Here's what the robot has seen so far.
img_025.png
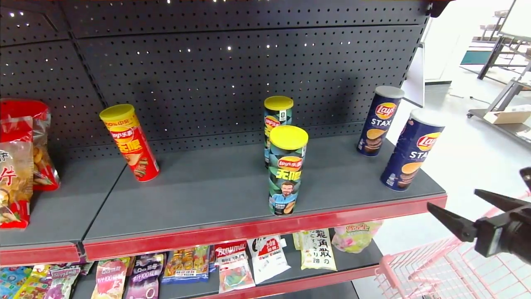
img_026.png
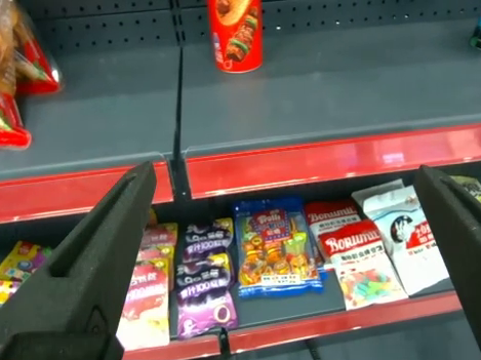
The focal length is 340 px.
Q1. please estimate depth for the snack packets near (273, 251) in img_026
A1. 681 mm from the camera.

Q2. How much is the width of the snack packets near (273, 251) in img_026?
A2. Maybe 154 mm.

